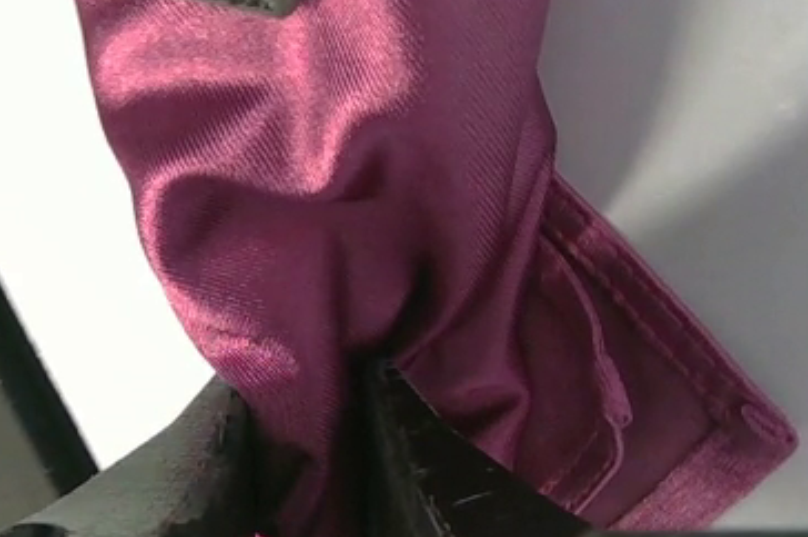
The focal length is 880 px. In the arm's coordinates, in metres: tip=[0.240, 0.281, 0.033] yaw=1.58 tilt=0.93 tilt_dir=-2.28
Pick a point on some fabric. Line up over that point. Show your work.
Fabric: at (340, 165)
Spot straight below the gripper: (412, 309)
Gap right in the image ≈ 0.016 m, after correcting for the viewing angle (in raw pixels, the point is left of the landing spot)
Gap up in the image ≈ 0.038 m
Image right, in the arm's axes = (cos(yaw), sin(yaw)) = (cos(1.58), sin(1.58)) = (-0.009, 1.000)
Image up, in the arm's axes = (-sin(yaw), cos(yaw)) = (-1.000, -0.009)
Move = gap right × image right + gap up × image up = 0.016 × (-0.009, 1.000) + 0.038 × (-1.000, -0.009) = (-0.038, 0.016) m
New position = tip + move = (0.240, 0.281) + (-0.038, 0.016) = (0.202, 0.297) m
Distance to move = √((-0.038)² + 0.016²) = 0.041 m
Lined up before the move (within 0.02 m)? 0.041 ≥ 0.02, so no
